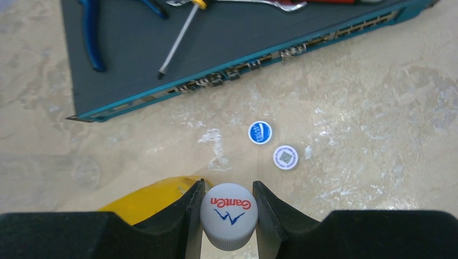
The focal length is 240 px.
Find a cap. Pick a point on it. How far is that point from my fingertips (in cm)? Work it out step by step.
Where the fingertips would meet: pixel (229, 189), depth ≈ 14.6 cm
Cap: pixel (285, 154), depth ≈ 27.7 cm
Ahead = object depth - fingertip depth = 27.7 - 14.6 = 13.1 cm
Right of the fingertips ≈ 6.4 cm
Down from the fingertips ≈ -1.0 cm
Distance = sqrt(ahead^2 + right^2 + down^2) = sqrt(13.1^2 + 6.4^2 + (-1.0)^2) = 14.6 cm
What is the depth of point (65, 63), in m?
0.390
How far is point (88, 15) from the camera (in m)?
0.308
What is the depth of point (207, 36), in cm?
27.9
